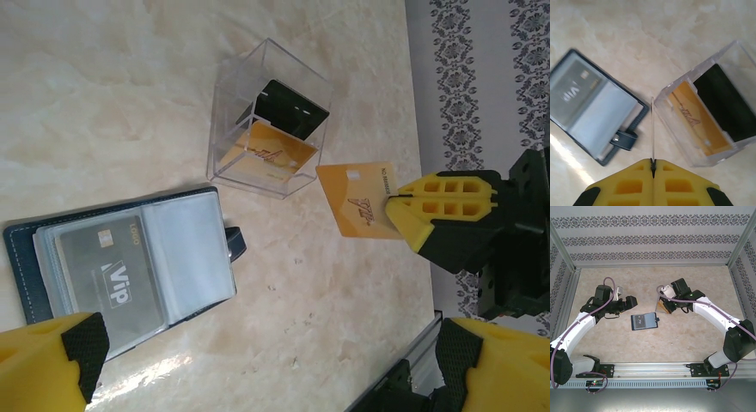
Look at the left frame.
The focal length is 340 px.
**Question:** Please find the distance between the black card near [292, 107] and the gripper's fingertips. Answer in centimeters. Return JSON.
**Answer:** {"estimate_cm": 26.0}

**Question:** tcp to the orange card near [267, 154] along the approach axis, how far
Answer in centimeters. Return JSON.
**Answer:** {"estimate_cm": 24.3}

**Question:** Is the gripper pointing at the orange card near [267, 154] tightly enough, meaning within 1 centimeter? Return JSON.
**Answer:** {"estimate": false}

